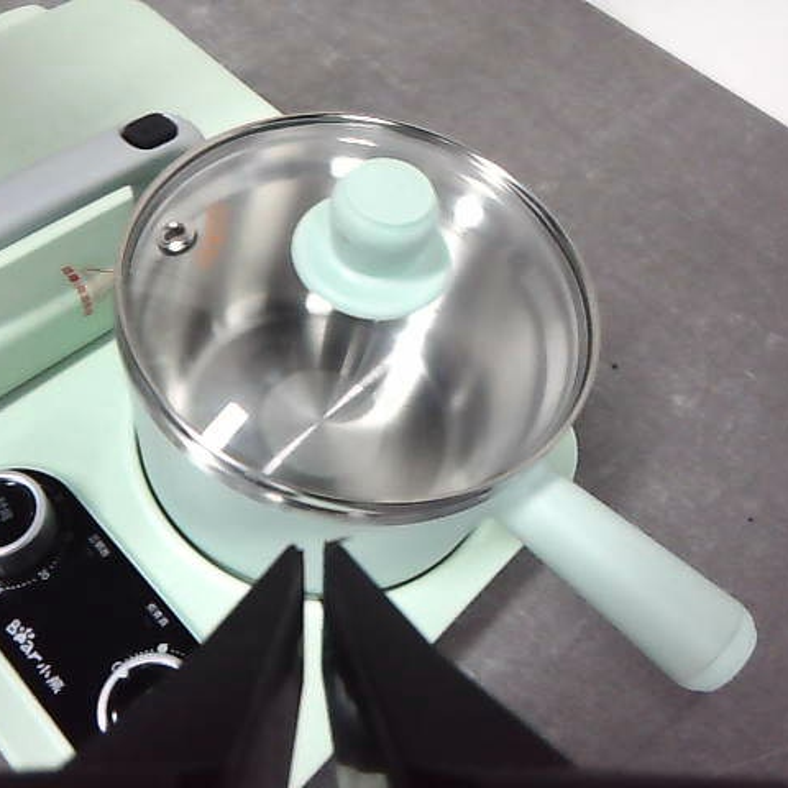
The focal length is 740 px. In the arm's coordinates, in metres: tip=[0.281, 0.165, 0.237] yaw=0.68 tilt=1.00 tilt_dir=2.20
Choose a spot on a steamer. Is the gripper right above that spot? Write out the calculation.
Steamer: pixel (265, 529)
Spot straight below the gripper: (259, 779)
Gap right in the picture ≈ -0.007 m
Gap up in the picture ≈ 0.050 m
Picture right, in the arm's axes = (cos(yaw), sin(yaw)) = (cos(0.68), sin(0.68)) = (0.778, 0.629)
Picture up, in the arm's axes = (-sin(yaw), cos(yaw)) = (-0.629, 0.778)
Move = gap right * picture right + gap up * picture up = -0.007 * (0.778, 0.629) + 0.050 * (-0.629, 0.778) = (-0.037, 0.034) m
Target = tip + move = (0.281, 0.165) + (-0.037, 0.034) = (0.244, 0.199) m
Distance to move = sqrt((-0.037)^2 + 0.034^2) = 0.050 m
Lined up (within 0.02 m)? 0.050 >= 0.02, so no
